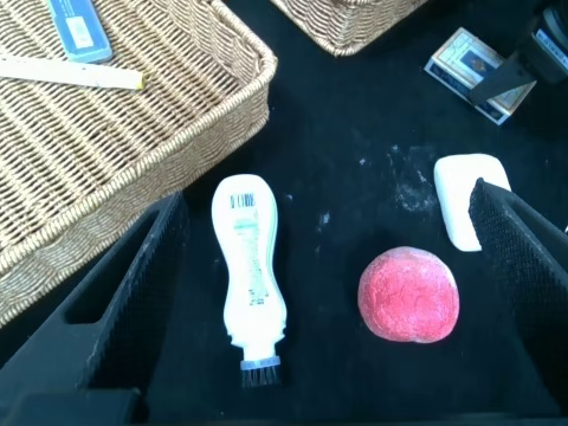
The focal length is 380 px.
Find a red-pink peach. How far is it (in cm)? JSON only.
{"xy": [408, 294], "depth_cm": 24.3}
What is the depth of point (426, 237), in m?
0.330
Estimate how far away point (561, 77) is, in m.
0.301
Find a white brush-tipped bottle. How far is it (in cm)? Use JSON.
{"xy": [249, 278], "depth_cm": 26.0}
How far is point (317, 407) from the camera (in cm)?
26.8
